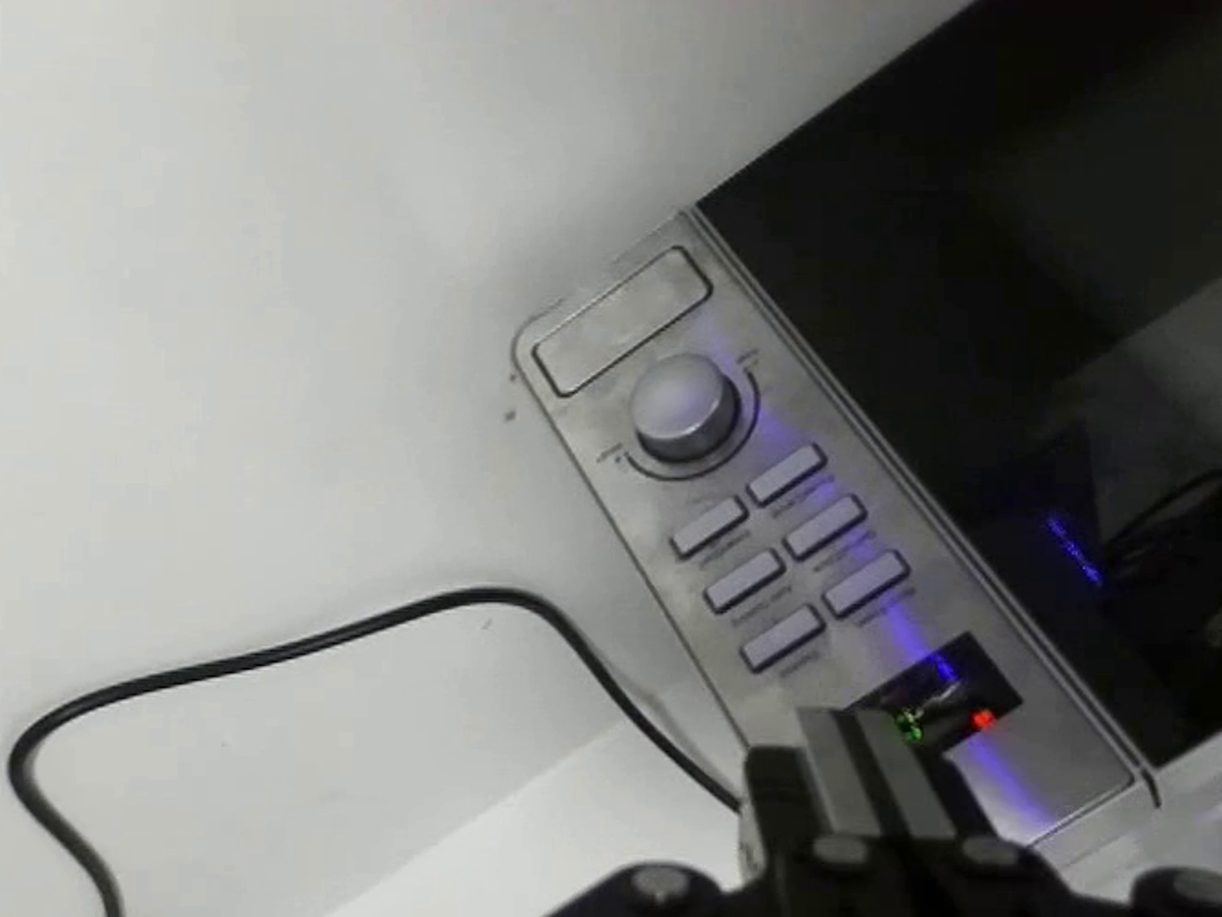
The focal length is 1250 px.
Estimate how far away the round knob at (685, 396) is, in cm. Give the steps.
Actual size ~ 3.2 cm
Opposite edges: (685, 356), (685, 462)
Apparent size = 462 - 356 = 106 px
Distance from the camera = focal length * actual size / apparent size = 1250 * 3.2 / 106 = 37.7 cm
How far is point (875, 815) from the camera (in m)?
0.136
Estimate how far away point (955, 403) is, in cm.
34.6
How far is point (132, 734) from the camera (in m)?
0.522
